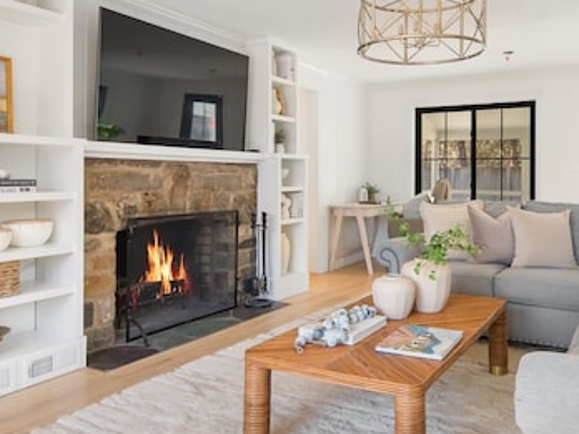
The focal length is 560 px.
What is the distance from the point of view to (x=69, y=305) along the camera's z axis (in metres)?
3.23

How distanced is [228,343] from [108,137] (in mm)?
1495

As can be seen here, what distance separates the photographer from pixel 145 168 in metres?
3.90

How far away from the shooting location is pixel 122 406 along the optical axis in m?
2.63

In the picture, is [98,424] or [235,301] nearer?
[98,424]

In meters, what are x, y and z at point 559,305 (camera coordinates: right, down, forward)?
(1.62, 0.53, 3.22)

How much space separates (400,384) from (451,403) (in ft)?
3.12

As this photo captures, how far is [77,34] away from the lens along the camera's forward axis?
3.62 m

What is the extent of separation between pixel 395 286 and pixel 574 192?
4.36 m

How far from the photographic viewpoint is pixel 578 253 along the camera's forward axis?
3.66 meters

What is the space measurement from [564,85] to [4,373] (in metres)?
5.78

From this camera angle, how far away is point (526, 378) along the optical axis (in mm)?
1253

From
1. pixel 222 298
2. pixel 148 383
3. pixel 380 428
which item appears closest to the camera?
pixel 380 428

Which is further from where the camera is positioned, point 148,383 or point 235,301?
point 235,301

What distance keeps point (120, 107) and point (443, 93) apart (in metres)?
4.32

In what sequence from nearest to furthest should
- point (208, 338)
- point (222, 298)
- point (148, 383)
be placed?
point (148, 383)
point (208, 338)
point (222, 298)

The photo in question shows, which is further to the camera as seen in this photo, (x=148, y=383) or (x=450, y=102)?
(x=450, y=102)

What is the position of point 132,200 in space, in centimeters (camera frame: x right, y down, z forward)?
(-102, -11, 381)

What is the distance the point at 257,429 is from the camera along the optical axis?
6.84ft

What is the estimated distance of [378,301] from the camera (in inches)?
101

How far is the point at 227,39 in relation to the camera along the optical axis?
186 inches

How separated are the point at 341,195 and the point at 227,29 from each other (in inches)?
105

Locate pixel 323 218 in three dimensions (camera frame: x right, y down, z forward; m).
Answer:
(0.40, 0.02, 6.28)
